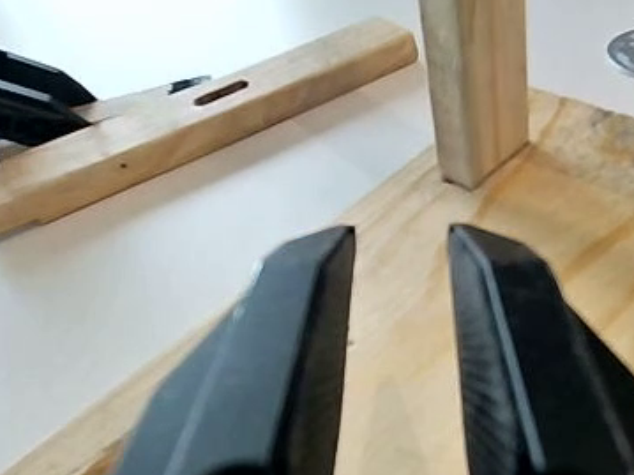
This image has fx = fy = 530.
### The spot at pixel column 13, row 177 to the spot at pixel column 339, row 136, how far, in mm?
~153 mm

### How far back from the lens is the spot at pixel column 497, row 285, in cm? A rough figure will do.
~7 cm

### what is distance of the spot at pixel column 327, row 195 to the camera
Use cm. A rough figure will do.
~24 cm

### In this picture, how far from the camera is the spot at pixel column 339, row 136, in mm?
~272 mm

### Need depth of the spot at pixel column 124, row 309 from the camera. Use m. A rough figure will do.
~0.21 m

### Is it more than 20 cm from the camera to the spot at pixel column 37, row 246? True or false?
True

